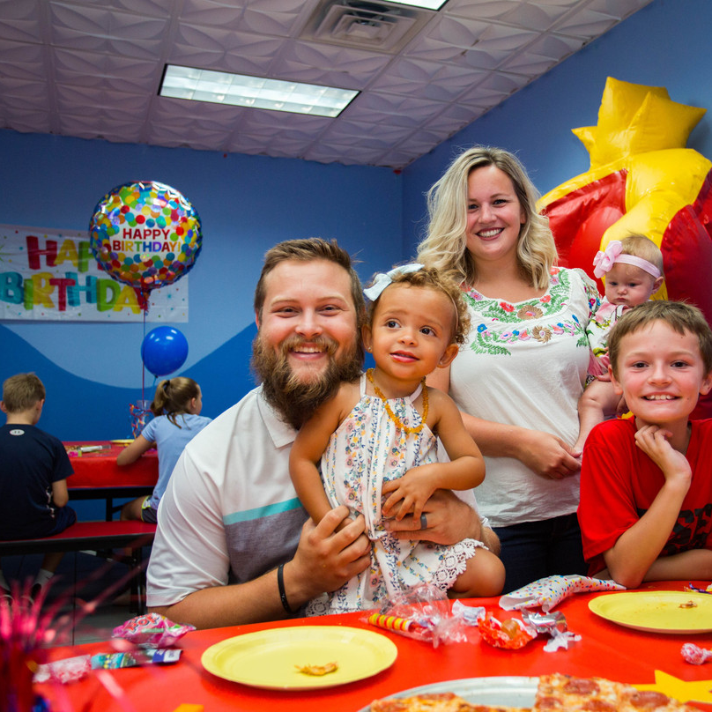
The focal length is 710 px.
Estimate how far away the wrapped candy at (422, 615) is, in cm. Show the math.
Endpoints: (379, 609), (466, 640)
Physical span ~ 14.3 cm
Apparent span = sqrt((466 - 379)**2 + (640 - 609)**2) = 92 px
Depth = focal length * physical span / apparent span = 710 * 14.3 / 92 = 110.4 cm
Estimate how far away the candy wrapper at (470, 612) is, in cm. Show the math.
Endpoints: (451, 607), (485, 615)
Physical span ~ 5.6 cm
Apparent span = sqrt((485 - 451)**2 + (615 - 607)**2) = 35 px
Depth = focal length * physical span / apparent span = 710 * 5.6 / 35 = 113.6 cm
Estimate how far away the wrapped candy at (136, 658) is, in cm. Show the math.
Endpoints: (90, 662), (181, 654)
Physical span ~ 12.3 cm
Apparent span = sqrt((181 - 90)**2 + (662 - 654)**2) = 91 px
Depth = focal length * physical span / apparent span = 710 * 12.3 / 91 = 96.0 cm
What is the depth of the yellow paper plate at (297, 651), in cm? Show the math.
Endpoints: (203, 664), (398, 651)
Physical span ~ 27.3 cm
Apparent span = sqrt((398 - 203)**2 + (664 - 651)**2) = 195 px
Depth = focal length * physical span / apparent span = 710 * 27.3 / 195 = 99.4 cm
